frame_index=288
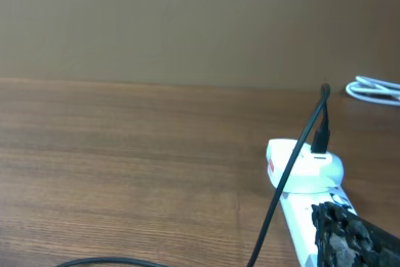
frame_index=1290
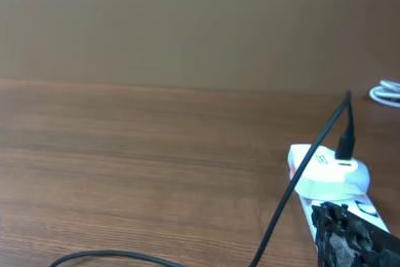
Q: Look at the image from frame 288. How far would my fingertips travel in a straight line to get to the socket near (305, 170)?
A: 283 mm, roughly.
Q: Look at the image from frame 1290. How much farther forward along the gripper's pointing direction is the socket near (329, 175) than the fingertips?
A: Estimated 194 mm.
